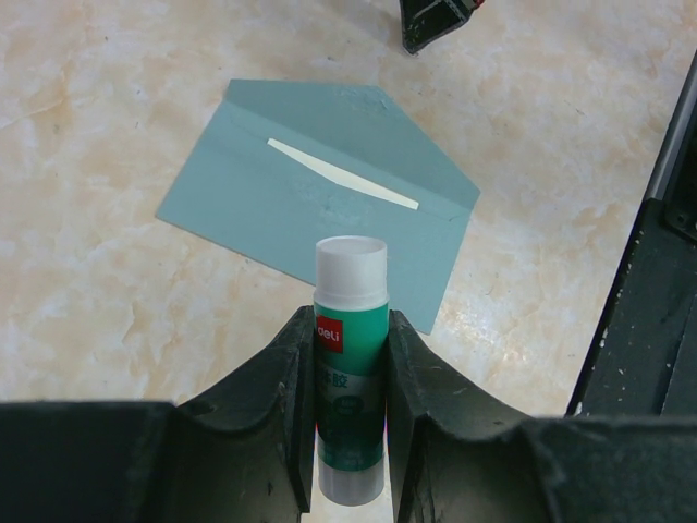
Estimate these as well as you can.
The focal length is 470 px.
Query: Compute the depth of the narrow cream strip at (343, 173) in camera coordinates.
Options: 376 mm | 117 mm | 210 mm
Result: 376 mm
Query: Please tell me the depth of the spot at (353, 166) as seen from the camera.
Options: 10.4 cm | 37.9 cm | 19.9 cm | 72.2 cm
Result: 37.9 cm
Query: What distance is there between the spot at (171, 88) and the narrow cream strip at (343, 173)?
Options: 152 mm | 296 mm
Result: 152 mm
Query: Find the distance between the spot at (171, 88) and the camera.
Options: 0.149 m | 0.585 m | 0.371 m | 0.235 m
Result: 0.371 m
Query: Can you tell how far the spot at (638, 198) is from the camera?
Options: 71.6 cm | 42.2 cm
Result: 42.2 cm
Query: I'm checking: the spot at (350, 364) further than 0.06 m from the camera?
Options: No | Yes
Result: Yes
